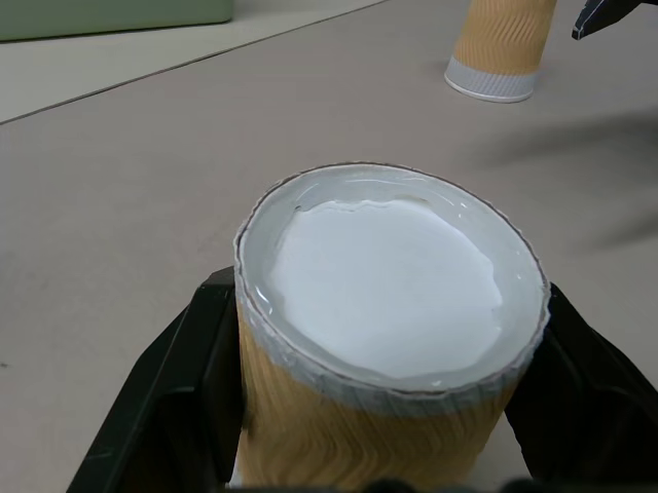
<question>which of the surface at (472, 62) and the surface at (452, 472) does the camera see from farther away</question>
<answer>the surface at (472, 62)</answer>
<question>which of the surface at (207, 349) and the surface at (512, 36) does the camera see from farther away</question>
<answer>the surface at (512, 36)</answer>
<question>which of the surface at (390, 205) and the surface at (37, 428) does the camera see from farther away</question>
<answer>the surface at (37, 428)</answer>
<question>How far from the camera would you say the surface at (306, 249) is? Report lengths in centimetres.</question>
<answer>7.3 centimeters</answer>
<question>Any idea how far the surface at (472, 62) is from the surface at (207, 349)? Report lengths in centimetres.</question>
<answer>30.5 centimeters</answer>
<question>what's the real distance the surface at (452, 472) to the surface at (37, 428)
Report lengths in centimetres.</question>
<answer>11.9 centimeters</answer>
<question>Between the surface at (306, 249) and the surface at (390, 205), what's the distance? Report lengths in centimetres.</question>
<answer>2.1 centimeters</answer>
